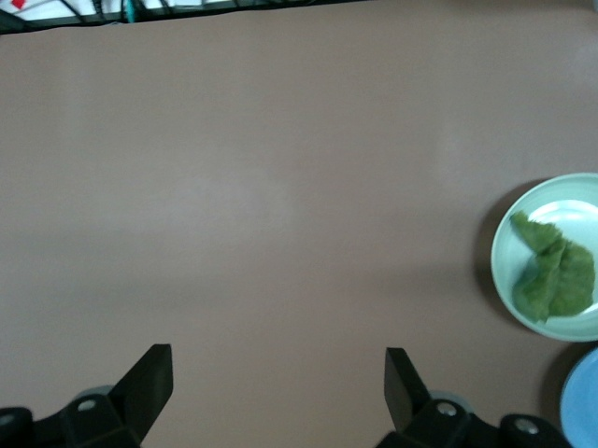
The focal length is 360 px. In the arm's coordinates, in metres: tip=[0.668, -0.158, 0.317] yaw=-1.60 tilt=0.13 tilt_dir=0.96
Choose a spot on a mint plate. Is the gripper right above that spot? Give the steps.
Mint plate: at (562, 208)
Where the gripper would land: (320, 269)
Offset right in the image ≈ 0.298 m
Offset up in the image ≈ 0.073 m
Image right, in the arm's axes = (cos(yaw), sin(yaw)) = (cos(-1.60), sin(-1.60)) = (-0.029, -1.000)
Image up, in the arm's axes = (-sin(yaw), cos(yaw)) = (1.000, -0.029)
Move = offset right × image right + offset up × image up = 0.298 × (-0.029, -1.000) + 0.073 × (1.000, -0.029) = (0.064, -0.300) m
New position = tip + move = (0.668, -0.158) + (0.064, -0.300) = (0.732, -0.458) m
Distance to move = √(0.064² + (-0.300)²) = 0.307 m
Lined up (within 0.02 m)? 0.307 ≥ 0.02, so no
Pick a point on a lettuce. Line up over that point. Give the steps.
Lettuce: at (554, 275)
Where the gripper would land: (320, 269)
Offset right in the image ≈ 0.280 m
Offset up in the image ≈ -0.007 m
Image right, in the arm's axes = (cos(yaw), sin(yaw)) = (cos(-1.60), sin(-1.60)) = (-0.029, -1.000)
Image up, in the arm's axes = (-sin(yaw), cos(yaw)) = (1.000, -0.029)
Move = offset right × image right + offset up × image up = 0.280 × (-0.029, -1.000) + (-0.007) × (1.000, -0.029) = (-0.015, -0.280) m
New position = tip + move = (0.668, -0.158) + (-0.015, -0.280) = (0.653, -0.438) m
Distance to move = √((-0.015)² + (-0.280)²) = 0.280 m
Lined up before the move (within 0.02 m)? 0.280 ≥ 0.02, so no
